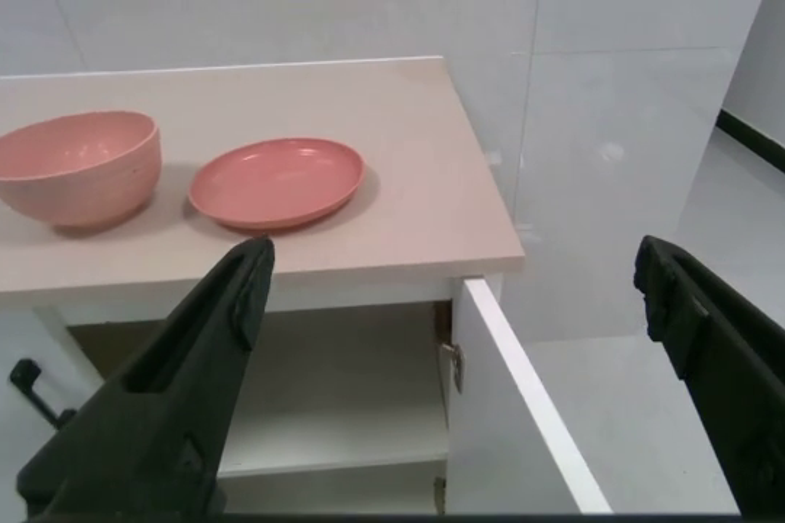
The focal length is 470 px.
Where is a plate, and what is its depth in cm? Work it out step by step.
Pixel: (276, 183)
Edge pixels: (189, 192), (363, 180)
Apparent size = √((363 − 189)² + (192 − 180)²) = 174 px
True size ≈ 16.4 cm
Depth = focal length × true size ÷ apparent size = 470 × 16.4 ÷ 174 = 44.3 cm
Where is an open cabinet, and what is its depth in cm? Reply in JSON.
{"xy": [339, 407], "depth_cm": 68.3}
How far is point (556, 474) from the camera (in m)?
0.276
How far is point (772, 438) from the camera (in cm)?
7.3
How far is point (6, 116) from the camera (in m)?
0.626
